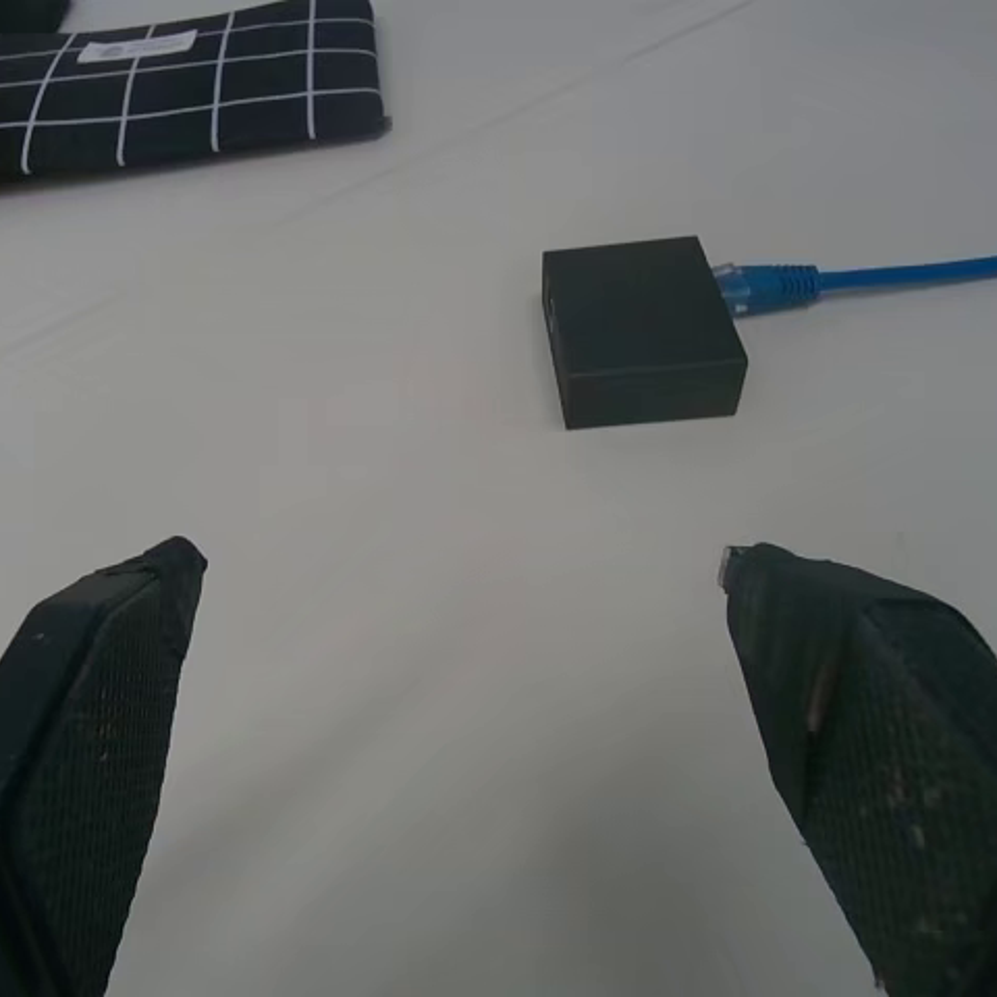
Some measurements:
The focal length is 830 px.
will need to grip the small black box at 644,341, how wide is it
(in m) 0.044 m.
